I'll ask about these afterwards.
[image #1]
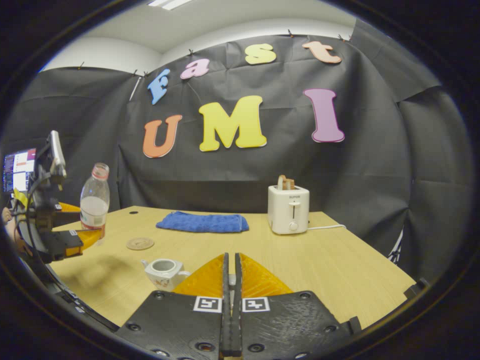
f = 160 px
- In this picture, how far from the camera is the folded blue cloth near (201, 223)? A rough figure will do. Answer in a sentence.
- The depth is 58 cm.
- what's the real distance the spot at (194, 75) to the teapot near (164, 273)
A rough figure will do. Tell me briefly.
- 123 cm or so.
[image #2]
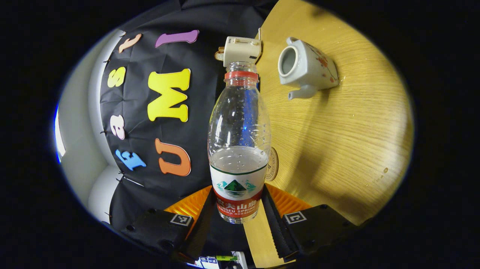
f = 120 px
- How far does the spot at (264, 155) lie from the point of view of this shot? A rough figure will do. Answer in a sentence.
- I'd say 10 cm.
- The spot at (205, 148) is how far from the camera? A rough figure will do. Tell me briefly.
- Depth: 65 cm.
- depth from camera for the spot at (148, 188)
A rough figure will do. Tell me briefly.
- 70 cm from the camera.
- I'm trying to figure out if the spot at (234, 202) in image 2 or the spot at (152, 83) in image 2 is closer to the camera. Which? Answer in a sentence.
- The spot at (234, 202) in image 2 is closer.
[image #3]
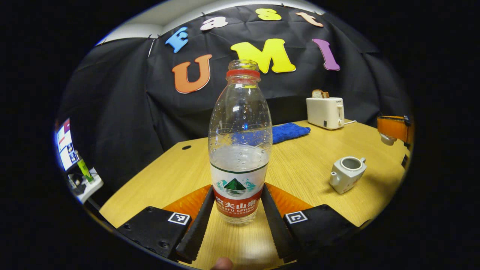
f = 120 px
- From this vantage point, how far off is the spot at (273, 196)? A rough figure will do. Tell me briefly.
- Close to 10 cm.
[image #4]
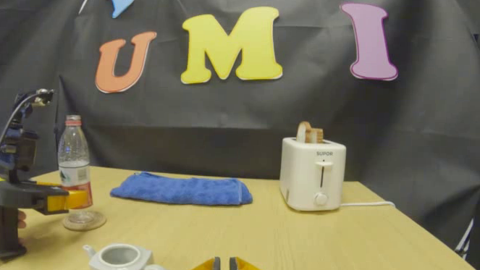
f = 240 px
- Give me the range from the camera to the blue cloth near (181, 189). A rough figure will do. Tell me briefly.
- Roughly 56 cm.
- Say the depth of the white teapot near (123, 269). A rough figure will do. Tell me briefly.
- About 16 cm.
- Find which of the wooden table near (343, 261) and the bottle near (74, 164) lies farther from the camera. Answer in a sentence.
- The bottle sits farther back.
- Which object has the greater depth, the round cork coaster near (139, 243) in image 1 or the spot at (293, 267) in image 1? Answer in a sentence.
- The round cork coaster near (139, 243) in image 1 lies farther out.
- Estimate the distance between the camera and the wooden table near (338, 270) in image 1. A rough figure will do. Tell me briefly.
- About 25 cm.
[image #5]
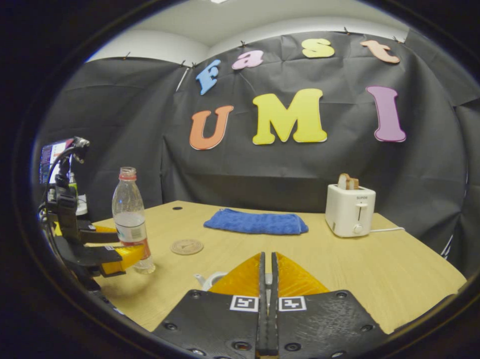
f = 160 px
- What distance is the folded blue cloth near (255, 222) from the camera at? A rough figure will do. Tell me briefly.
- 54 cm or so.
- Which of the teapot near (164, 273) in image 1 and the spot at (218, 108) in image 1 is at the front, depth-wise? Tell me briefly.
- The teapot near (164, 273) in image 1, I think.
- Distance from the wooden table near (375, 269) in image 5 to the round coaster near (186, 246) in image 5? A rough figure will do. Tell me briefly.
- Just about 47 cm.
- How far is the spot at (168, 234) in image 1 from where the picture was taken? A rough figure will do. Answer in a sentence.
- I'd say 49 cm.
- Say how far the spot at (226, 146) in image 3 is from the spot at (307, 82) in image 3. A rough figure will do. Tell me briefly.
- ~70 cm
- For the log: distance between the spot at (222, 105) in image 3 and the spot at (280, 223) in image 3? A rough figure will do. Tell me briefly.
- roughly 11 cm
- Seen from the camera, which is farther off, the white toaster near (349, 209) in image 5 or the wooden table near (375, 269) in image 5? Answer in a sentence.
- The more distant is the white toaster.
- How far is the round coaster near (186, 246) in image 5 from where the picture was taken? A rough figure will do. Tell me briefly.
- 39 cm.
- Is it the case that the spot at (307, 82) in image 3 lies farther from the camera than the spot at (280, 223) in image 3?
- Yes
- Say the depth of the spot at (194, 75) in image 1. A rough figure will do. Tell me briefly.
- Looks like 86 cm.
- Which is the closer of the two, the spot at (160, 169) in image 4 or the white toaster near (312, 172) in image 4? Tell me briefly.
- The white toaster near (312, 172) in image 4, I think.
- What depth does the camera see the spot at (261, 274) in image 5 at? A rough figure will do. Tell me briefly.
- 9 cm, roughly.
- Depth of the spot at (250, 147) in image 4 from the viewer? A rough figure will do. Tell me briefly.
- Estimated at 73 cm.
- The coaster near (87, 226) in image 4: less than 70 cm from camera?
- Yes
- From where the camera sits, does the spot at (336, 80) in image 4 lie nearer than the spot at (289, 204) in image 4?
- No
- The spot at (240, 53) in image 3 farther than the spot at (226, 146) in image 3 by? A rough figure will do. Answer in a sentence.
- It's 40 cm deeper.
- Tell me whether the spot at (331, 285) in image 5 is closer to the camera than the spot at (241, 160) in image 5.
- Yes
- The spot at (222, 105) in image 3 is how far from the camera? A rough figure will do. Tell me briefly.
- About 9 cm from the camera.
